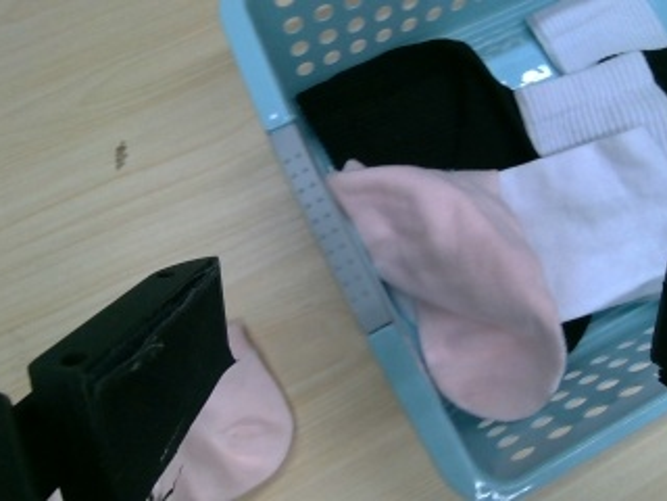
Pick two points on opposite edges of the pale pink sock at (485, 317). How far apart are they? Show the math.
Real span: about 10.8 cm
Edges: (406, 168), (536, 411)
Span in the image = sqrt((536 - 406)^2 + (411 - 168)^2) = 276 px
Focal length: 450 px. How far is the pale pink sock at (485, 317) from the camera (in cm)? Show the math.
Depth = focal length * real span / span in the image = 450 * 10.8 / 276 = 17.6 cm
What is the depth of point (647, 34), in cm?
25.9
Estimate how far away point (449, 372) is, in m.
0.20
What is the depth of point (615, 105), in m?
0.23
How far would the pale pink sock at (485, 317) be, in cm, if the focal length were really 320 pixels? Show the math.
Depth = focal length * real span / span in the image = 320 * 10.8 / 276 = 12.5 cm
